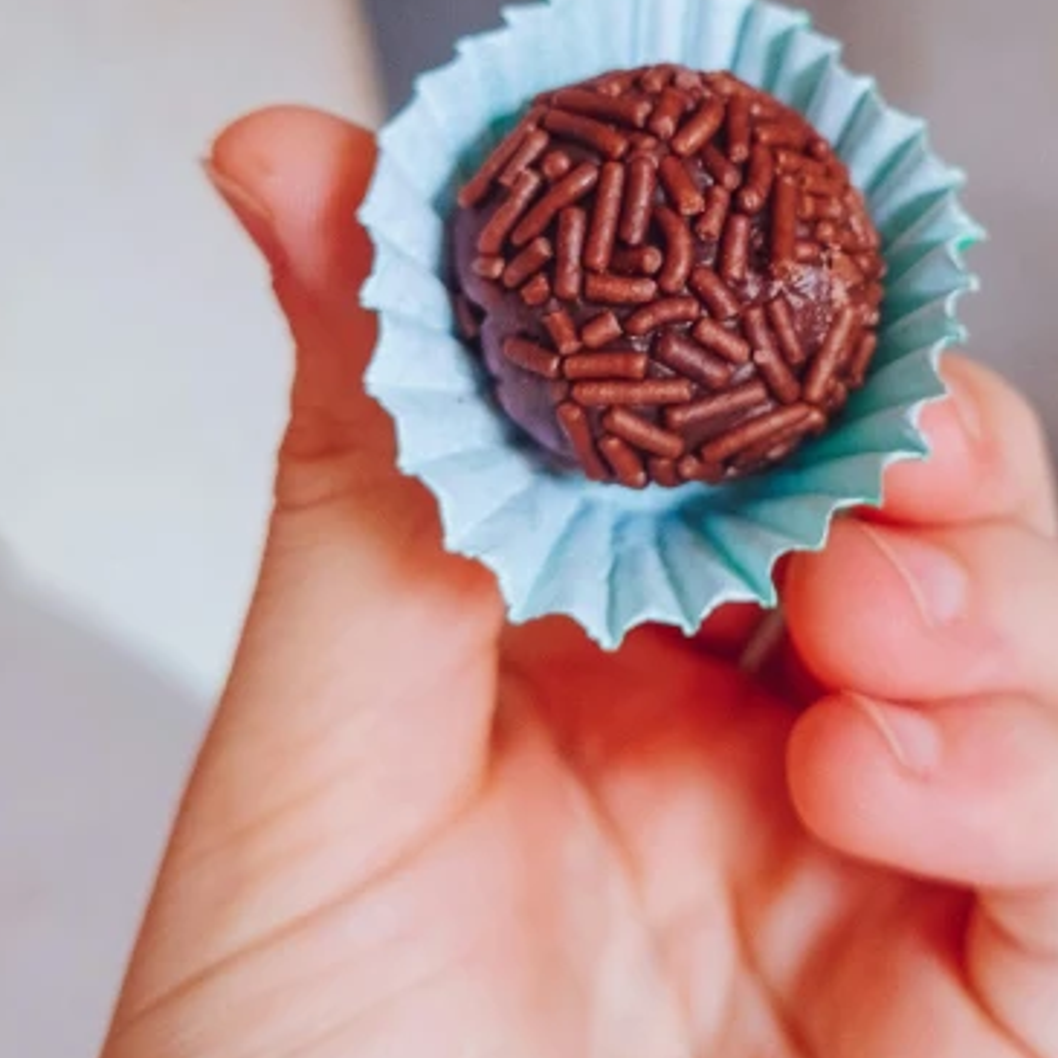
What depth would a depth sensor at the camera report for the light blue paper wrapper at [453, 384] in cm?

Roughly 16.3 cm from the viewpoint.

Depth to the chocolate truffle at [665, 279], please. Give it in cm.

That's 15.5 cm.

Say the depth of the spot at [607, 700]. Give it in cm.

18.5 cm or so.

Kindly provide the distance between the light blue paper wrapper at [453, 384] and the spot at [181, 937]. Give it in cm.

Straight line: 4.0 cm.

